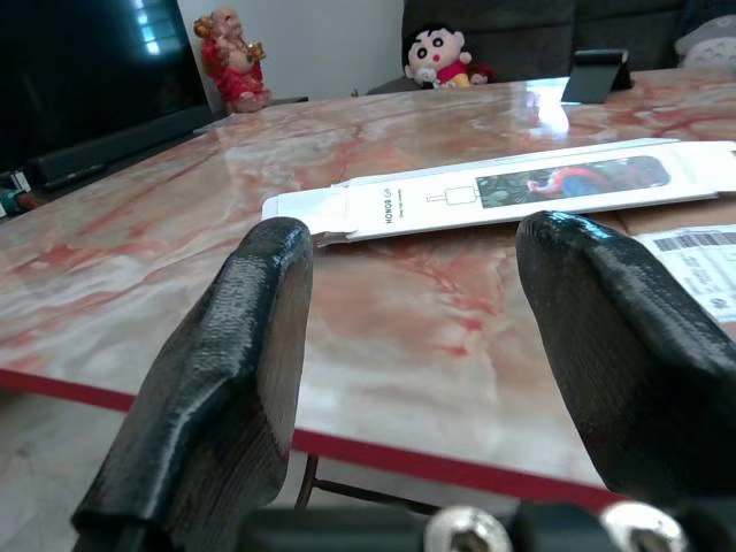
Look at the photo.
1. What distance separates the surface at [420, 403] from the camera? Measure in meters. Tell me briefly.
The surface at [420, 403] sits 0.208m from the camera.
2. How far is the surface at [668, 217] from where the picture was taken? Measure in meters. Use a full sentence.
The camera's distance to the surface at [668, 217] comes out to 0.290m.
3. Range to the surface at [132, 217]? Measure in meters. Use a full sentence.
Looking through the camera, the surface at [132, 217] is about 0.489m away.
